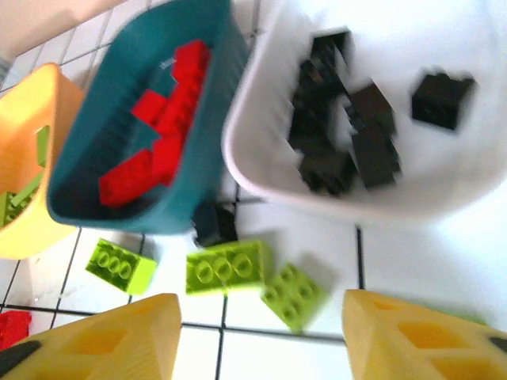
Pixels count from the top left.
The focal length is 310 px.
Prompt: Suppose a coordinate system puts the lime green lego at 129,271 at a higher x than the green brick at 293,296. Toward which image side, left or right, does x increase?
Response: left

Prompt: Which way should the lime green lego at 129,271 be pushed to move it toward the nearest side edge of the photo, right or left?
Response: left

Prompt: If you faced the camera, which of your ears, right or left, would be nearer to the orange-yellow tray at 28,235?
Response: right

